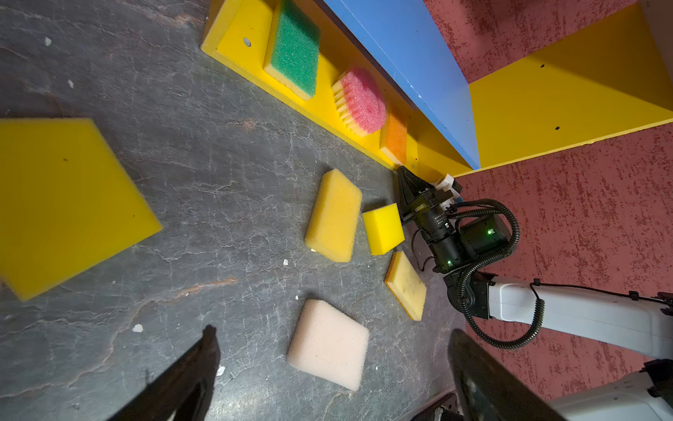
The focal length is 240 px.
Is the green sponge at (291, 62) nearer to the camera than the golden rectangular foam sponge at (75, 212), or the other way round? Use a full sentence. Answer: For the golden rectangular foam sponge at (75, 212) versus the green sponge at (291, 62), closer to the camera is the golden rectangular foam sponge.
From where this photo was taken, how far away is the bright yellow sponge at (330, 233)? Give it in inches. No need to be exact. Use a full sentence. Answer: Seen from the camera, the bright yellow sponge at (330, 233) lies at a depth of 12 in.
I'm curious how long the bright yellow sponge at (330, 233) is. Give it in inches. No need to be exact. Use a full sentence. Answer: Along its longest axis, the bright yellow sponge at (330, 233) measures 5 in.
